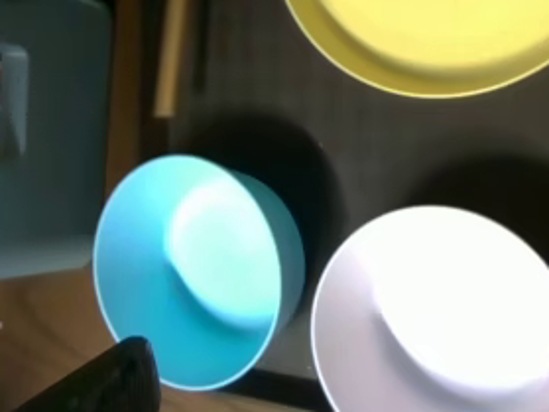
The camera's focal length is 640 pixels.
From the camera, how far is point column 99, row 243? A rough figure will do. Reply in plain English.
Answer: I'd estimate 14 inches.
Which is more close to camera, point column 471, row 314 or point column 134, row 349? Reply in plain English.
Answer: Should be point column 134, row 349.
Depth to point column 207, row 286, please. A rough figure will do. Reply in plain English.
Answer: Roughly 15 inches.
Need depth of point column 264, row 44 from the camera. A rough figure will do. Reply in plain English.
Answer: It's about 14 inches away.
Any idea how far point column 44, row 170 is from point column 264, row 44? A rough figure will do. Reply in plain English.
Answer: ~6 inches
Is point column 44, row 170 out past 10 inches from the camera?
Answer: Yes
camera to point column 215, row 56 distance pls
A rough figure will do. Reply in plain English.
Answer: It's roughly 15 inches from the lens.
